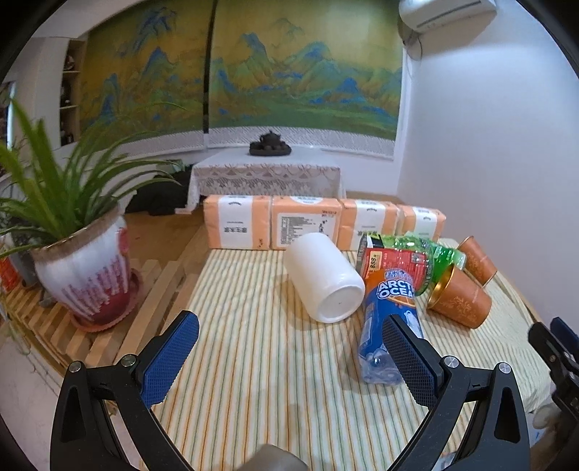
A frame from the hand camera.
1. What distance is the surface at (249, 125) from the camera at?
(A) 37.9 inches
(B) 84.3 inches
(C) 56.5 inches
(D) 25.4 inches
(C) 56.5 inches
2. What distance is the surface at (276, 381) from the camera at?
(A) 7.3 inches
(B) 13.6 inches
(A) 7.3 inches
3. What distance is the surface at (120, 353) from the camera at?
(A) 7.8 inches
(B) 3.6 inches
(A) 7.8 inches
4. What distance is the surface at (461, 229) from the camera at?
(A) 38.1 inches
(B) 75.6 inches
(A) 38.1 inches
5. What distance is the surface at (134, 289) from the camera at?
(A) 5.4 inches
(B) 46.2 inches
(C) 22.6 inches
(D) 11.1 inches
(D) 11.1 inches
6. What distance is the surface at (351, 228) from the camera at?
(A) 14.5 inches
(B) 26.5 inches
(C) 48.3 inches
(A) 14.5 inches
